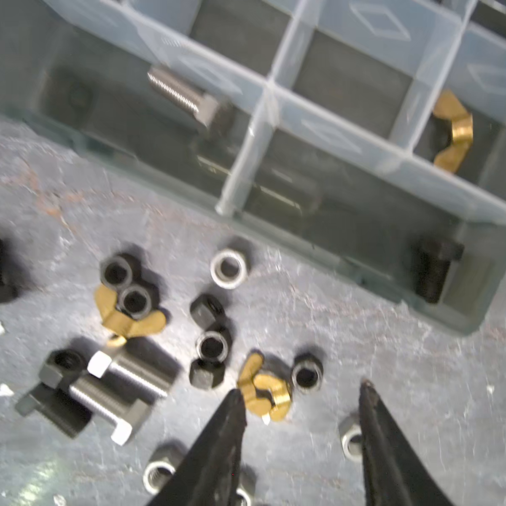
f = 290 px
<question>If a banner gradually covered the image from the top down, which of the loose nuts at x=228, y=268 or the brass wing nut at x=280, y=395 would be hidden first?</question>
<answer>the loose nuts</answer>
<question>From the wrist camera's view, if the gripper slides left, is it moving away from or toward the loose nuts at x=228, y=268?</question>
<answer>toward</answer>
